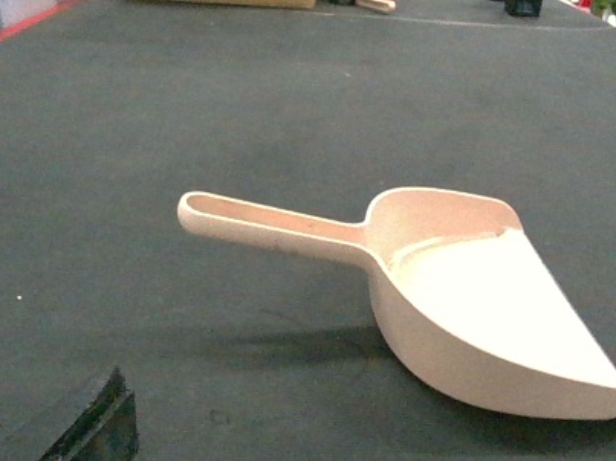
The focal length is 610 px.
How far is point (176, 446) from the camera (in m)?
0.340
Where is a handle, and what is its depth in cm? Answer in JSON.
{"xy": [220, 217], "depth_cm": 36.5}
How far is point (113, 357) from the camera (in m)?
0.398
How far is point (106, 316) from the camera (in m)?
0.434
